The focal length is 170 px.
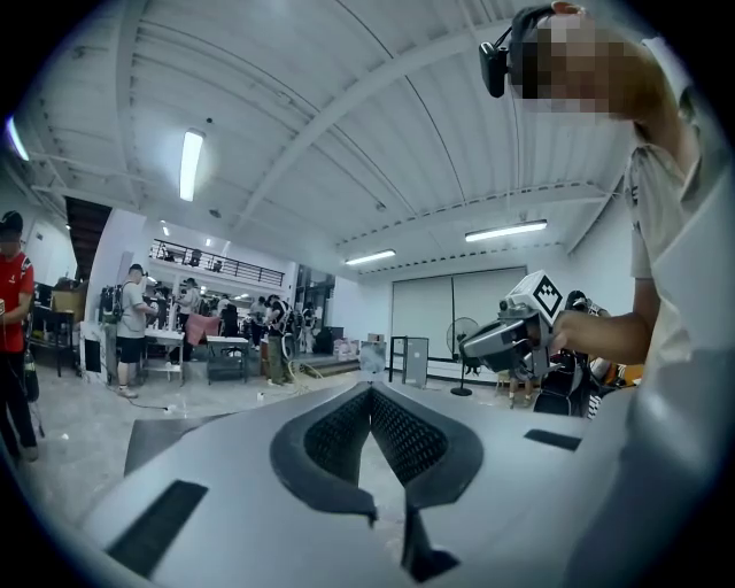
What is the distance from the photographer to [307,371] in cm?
381.2

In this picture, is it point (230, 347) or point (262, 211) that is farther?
point (230, 347)

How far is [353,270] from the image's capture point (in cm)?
502.8

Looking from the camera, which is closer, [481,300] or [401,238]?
[401,238]

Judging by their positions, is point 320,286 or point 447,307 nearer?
point 447,307

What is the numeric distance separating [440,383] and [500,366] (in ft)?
12.684

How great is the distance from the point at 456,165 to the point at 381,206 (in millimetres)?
1112

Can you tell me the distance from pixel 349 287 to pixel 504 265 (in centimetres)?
432.4

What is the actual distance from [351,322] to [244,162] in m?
4.647

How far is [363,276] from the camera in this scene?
17.559 feet

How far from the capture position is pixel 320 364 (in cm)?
402.5

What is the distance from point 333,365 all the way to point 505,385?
393.4 centimetres

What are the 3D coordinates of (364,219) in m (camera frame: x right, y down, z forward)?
(-0.043, -1.226, 2.667)

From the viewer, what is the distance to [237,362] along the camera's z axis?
2.864m

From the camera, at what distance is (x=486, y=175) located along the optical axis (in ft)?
4.926

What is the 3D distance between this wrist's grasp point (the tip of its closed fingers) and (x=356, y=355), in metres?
5.067

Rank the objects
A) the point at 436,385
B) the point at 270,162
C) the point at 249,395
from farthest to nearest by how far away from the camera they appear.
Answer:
the point at 436,385 → the point at 249,395 → the point at 270,162

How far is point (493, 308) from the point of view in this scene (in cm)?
340.4

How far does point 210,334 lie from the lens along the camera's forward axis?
254.6cm

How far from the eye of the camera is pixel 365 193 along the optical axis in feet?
6.763

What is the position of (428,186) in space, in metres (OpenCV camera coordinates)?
(0.757, -1.339, 1.854)

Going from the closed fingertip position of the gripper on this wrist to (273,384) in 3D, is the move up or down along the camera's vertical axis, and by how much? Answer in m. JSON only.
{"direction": "down", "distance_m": 1.612}

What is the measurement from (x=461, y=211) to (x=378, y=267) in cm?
290.5

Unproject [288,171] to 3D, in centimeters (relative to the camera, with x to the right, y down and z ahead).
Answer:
(-91.2, -144.4, 165.9)

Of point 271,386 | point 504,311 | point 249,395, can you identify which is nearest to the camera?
point 504,311

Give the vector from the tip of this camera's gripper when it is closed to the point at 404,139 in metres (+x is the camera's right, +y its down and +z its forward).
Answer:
(0.343, -1.513, 1.162)

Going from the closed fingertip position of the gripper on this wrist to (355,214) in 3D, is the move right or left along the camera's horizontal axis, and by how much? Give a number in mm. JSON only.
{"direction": "left", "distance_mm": 190}
